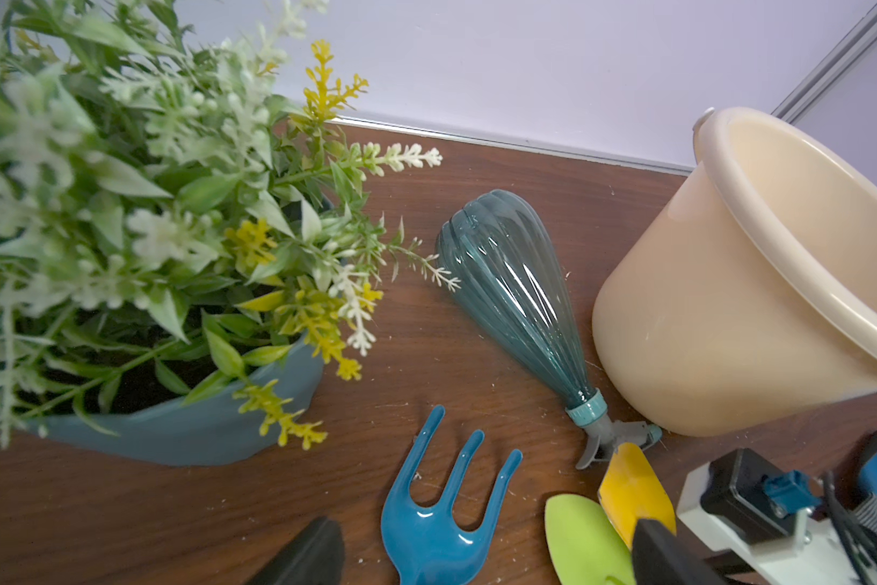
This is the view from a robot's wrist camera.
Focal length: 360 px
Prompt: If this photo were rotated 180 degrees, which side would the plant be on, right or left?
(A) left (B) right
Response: B

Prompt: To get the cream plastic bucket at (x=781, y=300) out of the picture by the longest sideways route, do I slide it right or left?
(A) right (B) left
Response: B

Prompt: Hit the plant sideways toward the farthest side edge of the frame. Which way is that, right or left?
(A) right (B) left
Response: A

